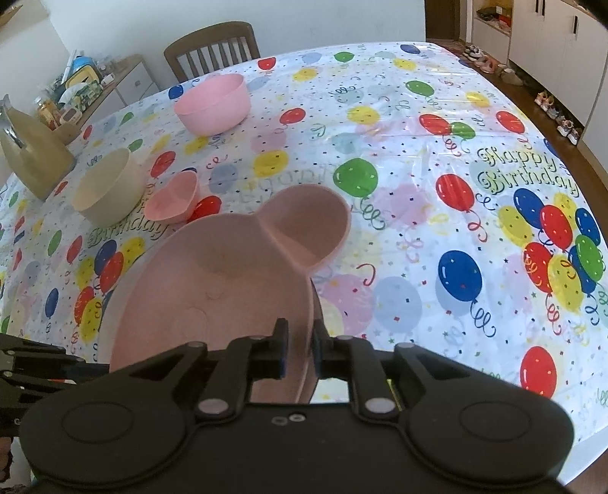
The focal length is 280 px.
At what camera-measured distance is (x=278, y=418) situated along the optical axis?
0.054 meters

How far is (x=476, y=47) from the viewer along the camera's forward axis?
1706 millimetres

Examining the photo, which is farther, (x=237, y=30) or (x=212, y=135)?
(x=237, y=30)

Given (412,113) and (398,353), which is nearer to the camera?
(398,353)

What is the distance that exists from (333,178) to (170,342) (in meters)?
0.217

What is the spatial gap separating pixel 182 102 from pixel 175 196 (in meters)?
0.182

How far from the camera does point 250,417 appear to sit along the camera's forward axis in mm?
54

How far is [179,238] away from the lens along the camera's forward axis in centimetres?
20.5

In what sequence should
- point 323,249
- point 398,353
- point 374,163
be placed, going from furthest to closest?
point 374,163 → point 323,249 → point 398,353

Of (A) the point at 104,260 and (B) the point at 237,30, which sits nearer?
(A) the point at 104,260

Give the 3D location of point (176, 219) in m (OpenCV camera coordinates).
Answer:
(-0.133, -0.043, 0.287)

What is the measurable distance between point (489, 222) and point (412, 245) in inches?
3.40

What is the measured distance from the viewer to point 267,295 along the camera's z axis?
178mm

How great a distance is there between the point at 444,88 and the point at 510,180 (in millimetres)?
208

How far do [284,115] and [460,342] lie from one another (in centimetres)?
35.3

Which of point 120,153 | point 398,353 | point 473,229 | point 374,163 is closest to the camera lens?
point 398,353

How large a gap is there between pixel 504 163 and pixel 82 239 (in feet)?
1.911

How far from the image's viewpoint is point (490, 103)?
0.308 m

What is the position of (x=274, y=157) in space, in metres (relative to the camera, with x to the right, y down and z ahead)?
(-0.028, -0.120, 0.320)

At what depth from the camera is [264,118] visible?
0.372 metres

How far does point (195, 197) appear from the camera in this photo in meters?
0.295

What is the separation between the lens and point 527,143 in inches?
10.15

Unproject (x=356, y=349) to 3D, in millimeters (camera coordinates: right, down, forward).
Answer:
(19, 30, 88)
